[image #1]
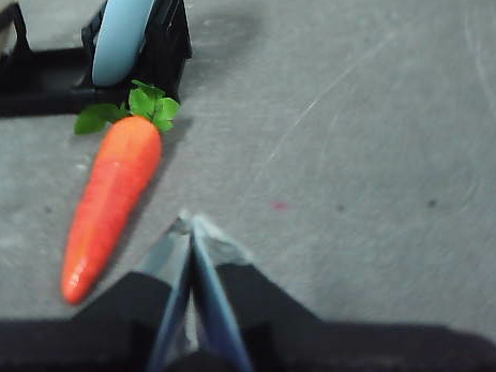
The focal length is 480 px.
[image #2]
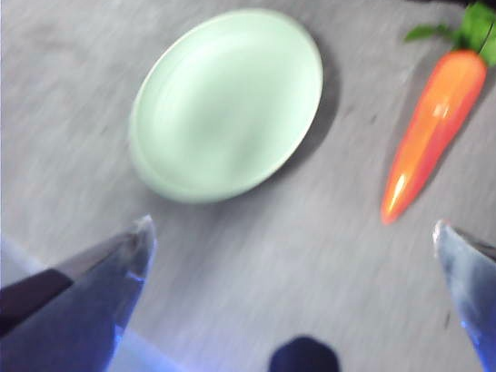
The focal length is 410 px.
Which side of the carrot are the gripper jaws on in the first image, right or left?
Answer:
right
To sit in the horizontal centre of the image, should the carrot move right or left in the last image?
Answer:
left
